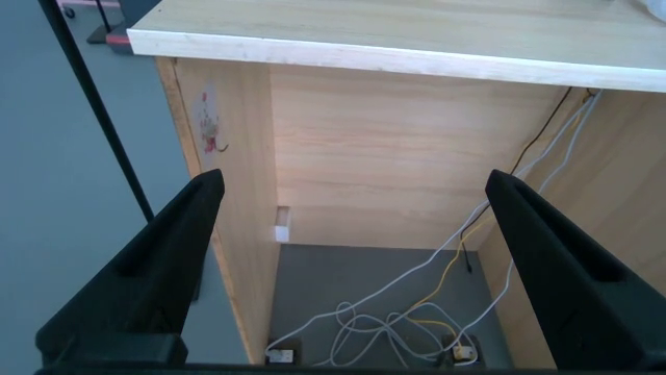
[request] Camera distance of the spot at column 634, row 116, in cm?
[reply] 72.2
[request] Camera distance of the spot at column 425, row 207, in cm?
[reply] 113.0
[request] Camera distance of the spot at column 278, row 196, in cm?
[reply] 107.8
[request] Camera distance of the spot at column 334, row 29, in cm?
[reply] 25.5
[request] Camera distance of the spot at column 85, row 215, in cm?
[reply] 127.2
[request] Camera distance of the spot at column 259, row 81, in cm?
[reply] 67.2
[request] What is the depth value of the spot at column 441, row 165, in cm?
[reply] 100.0
